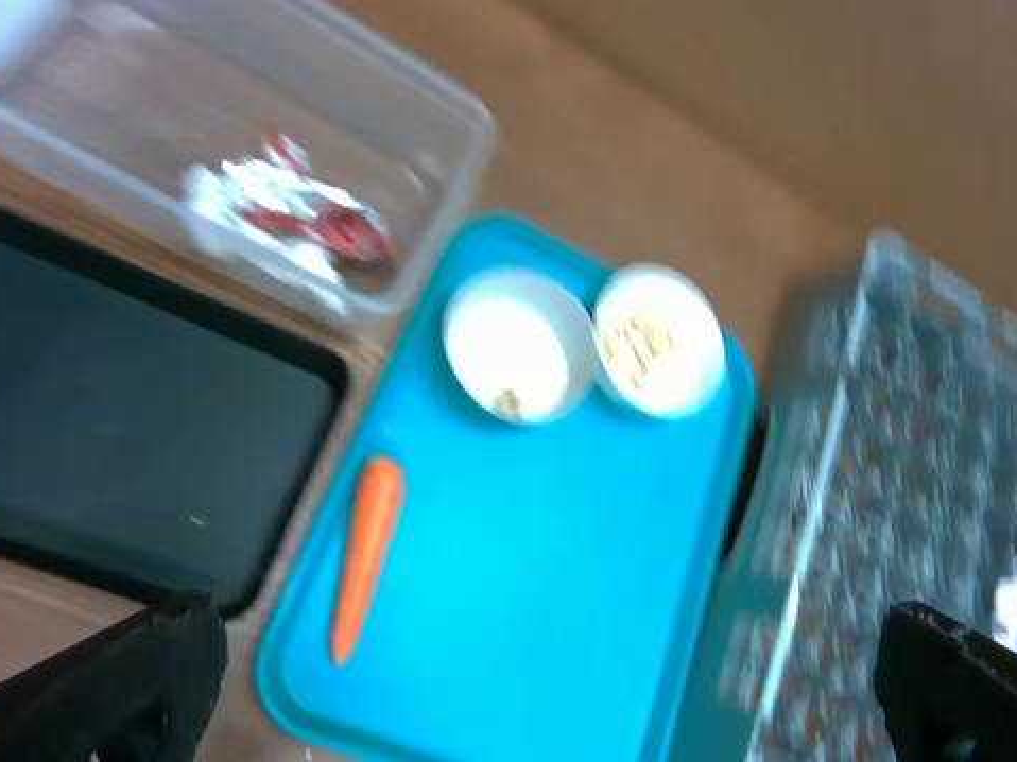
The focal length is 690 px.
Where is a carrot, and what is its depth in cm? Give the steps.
Location: (383, 478)
Endpoints: (346, 660), (387, 456)
Apparent span = √((387 − 346)² + (660 − 456)²) = 208 px
True span ≈ 13.7 cm
Distance from the camera = focal length × true span / apparent span = 690 × 13.7 / 208 = 45.4 cm
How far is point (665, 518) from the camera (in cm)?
57.7
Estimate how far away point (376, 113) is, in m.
0.537
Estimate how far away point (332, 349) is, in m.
0.512
